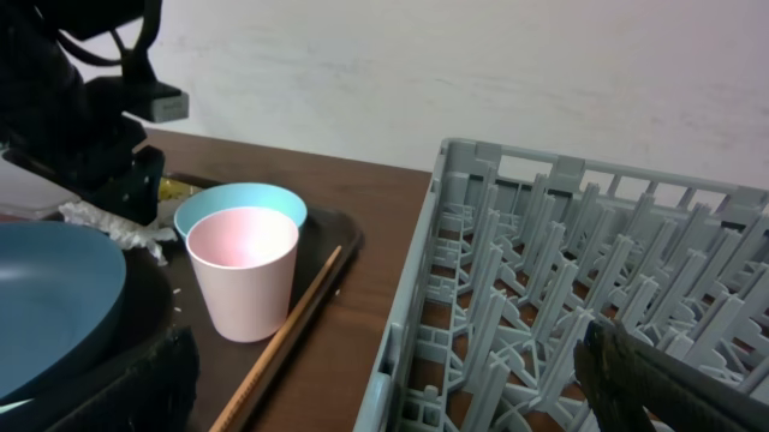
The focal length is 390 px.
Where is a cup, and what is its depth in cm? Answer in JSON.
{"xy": [242, 239], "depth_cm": 30.3}
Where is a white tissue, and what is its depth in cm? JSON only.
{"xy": [132, 235], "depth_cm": 36.4}
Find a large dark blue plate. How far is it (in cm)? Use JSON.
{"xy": [63, 262], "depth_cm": 32.3}
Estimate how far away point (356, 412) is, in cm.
25.5
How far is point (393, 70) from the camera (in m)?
0.559
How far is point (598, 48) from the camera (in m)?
0.502
